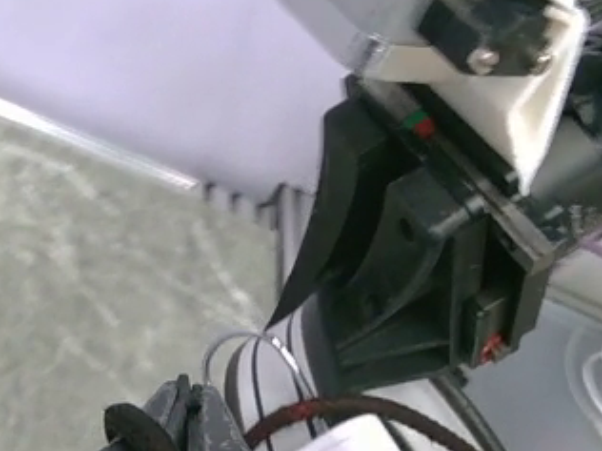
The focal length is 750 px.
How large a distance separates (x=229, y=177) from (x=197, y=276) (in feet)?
0.611

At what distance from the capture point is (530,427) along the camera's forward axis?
2.434 ft

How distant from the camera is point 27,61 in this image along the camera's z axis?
71.2 cm

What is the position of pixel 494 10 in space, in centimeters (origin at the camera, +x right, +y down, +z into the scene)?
(3.8, -4.3, 16.1)

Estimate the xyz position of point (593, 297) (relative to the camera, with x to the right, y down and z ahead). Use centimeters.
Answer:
(37.6, 9.6, 100.8)

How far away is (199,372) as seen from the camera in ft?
1.878

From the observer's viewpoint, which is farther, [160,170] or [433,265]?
[160,170]

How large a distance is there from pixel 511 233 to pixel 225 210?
0.557m

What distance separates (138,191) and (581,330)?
0.558 meters

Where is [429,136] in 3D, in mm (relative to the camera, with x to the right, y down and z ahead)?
(34, -23, 209)

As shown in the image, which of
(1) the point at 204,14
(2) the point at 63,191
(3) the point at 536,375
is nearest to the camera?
(2) the point at 63,191

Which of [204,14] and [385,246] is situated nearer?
[385,246]

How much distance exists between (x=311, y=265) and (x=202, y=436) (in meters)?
0.140

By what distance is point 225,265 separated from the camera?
0.680 m

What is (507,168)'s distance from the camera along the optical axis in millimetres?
200

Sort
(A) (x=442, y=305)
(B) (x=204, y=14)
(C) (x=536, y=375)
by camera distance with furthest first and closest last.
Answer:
(C) (x=536, y=375), (B) (x=204, y=14), (A) (x=442, y=305)

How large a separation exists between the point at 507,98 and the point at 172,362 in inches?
16.86

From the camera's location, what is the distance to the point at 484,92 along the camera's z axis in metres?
0.191

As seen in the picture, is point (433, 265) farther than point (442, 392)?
No

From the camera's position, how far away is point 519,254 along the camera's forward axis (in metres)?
0.202

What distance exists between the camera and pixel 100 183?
26.50 inches

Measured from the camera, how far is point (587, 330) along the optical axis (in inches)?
36.42

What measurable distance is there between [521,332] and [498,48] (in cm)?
12.2
